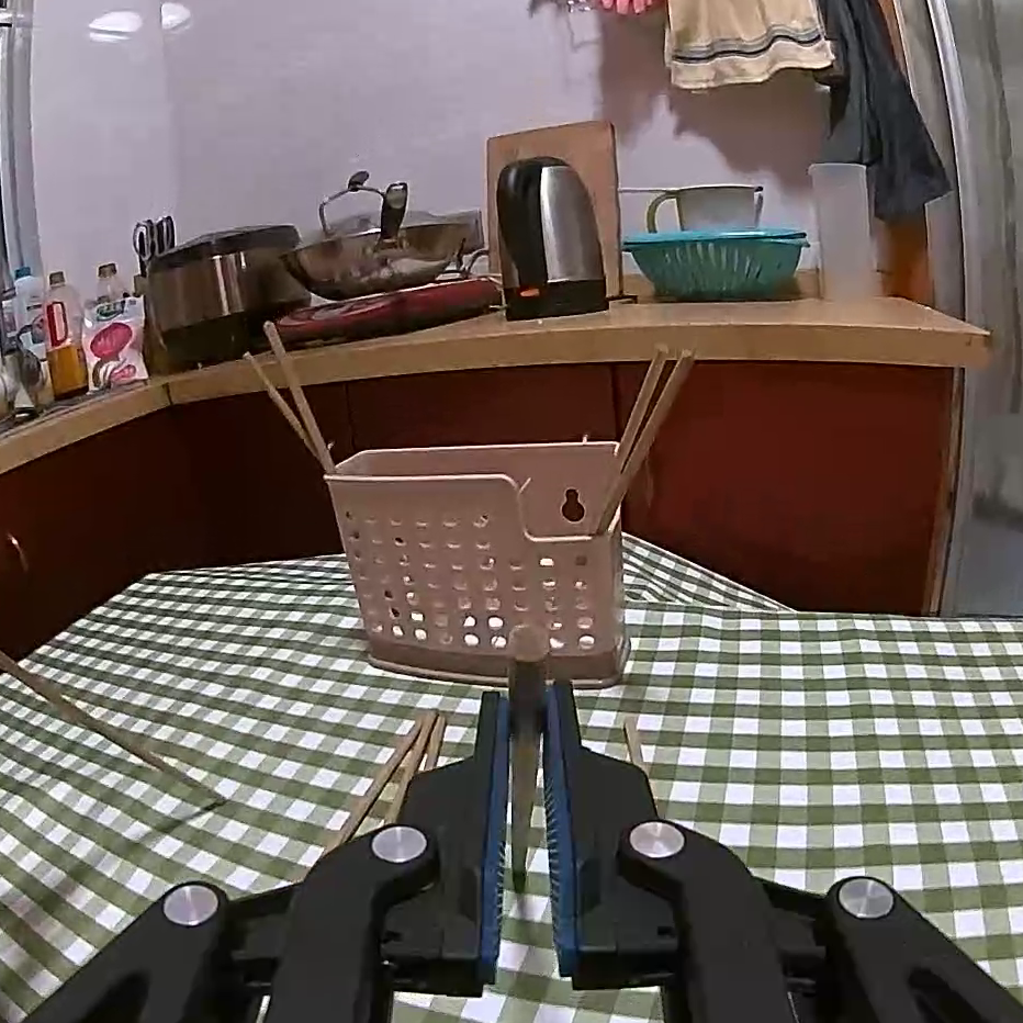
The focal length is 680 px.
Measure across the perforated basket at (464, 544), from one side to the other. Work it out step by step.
Physical size ~ 15.5 cm
Edge pixels: (473, 447), (482, 678)
Size in pixels = sqrt((482 - 473)**2 + (678 - 447)**2) = 231 px
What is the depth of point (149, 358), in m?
1.171
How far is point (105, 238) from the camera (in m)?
1.331
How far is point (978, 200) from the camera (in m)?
0.945
